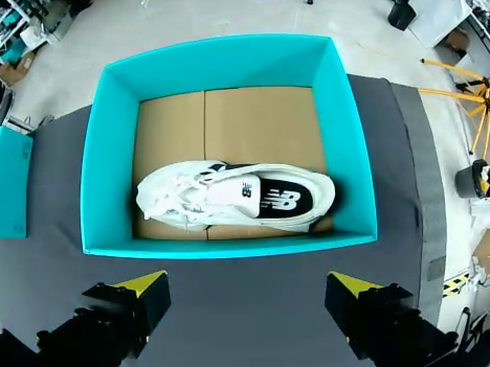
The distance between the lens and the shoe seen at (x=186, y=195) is 28.3 cm.
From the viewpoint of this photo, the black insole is 31.2 cm away.
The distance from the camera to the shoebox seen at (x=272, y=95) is 38.3 cm.
